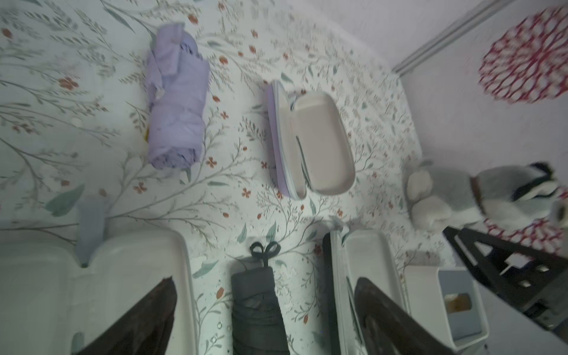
**Question:** The black fabric umbrella at x=259, y=332: lateral and vertical shift needed to align the TCP?
(A) left 0.01m; down 0.15m
(B) left 0.01m; up 0.15m
**Answer:** (A)

**Question:** find the forward offset of the black fabric umbrella at x=259, y=332 from the fingertips along the gripper's axis
(A) 0.12m
(B) 0.06m
**Answer:** (B)

